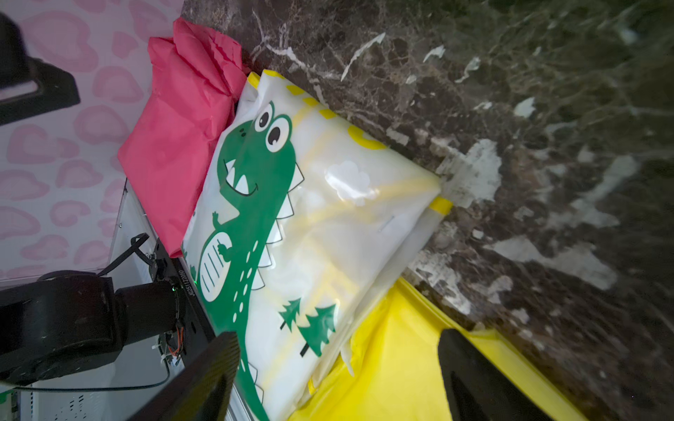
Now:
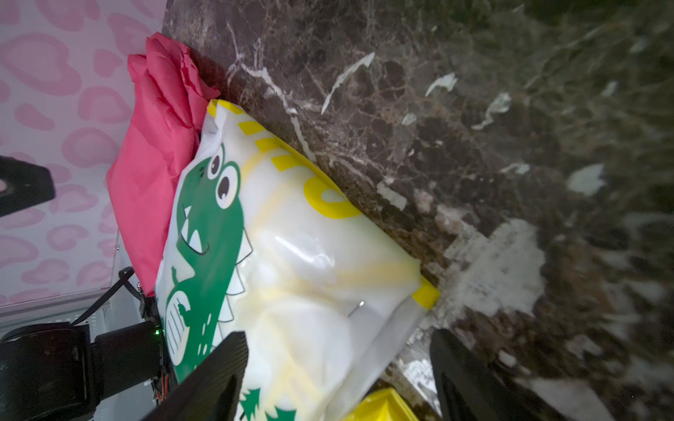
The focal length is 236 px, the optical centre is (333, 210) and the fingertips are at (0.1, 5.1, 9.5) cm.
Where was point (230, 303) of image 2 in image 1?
[279, 226]
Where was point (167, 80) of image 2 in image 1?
[200, 57]
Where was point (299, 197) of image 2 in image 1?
[344, 136]
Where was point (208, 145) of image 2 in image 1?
[247, 111]
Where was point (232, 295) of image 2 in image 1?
[282, 219]
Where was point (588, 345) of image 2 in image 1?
[526, 211]
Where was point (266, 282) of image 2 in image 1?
[313, 206]
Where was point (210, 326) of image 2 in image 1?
[256, 252]
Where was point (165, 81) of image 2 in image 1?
[198, 58]
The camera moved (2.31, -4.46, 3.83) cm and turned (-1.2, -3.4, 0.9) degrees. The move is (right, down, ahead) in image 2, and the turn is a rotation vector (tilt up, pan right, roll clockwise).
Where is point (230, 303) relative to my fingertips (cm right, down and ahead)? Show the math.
In image 1: (279, 226)
Lens distortion: small
Without the rotation = (279, 226) rotated by (1.2, 3.4, -0.9) degrees = (294, 222)
Disparity in y = 222 - 303 = -81 px
Pixels from centre = 222 - 210 = 12 px
Depth = (focal length * move down - pixels from centre * move ahead) / disparity = (236 * (-4.46) - 12 * 3.83) / (-81) = (-1052.56 - 45.96) / (-81) = -1098.52 / (-81) = 13.6 cm
Right of the camera ≈ -6.0 cm
Down from the camera ≈ 5.0 cm
Offset = (right, down, depth) - fingertips = (-6.0, 5.0, 13.6) - (0.1, 5.1, 9.5) = (-6.1, -0.1, 4.1) cm
Between the fingers? no
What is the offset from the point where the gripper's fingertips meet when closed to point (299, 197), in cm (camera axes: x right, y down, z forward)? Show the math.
In image 1: (344, 136)
Lens distortion: small, but non-square pixels can throw off triangulation
Estimated depth ≈ 11.3 cm
Right of the camera = (x - centre x) * depth / focal length = (299 - 333) * 11.3 / 236 = -1.6 cm
Down from the camera = (y - centre y) * depth / focal length = (197 - 210) * 11.3 / 236 = -0.6 cm
Offset = (right, down, depth) - fingertips = (-1.6, -0.6, 11.3) - (0.1, 5.1, 9.5) = (-1.7, -5.7, 1.8) cm
Between the fingers? no
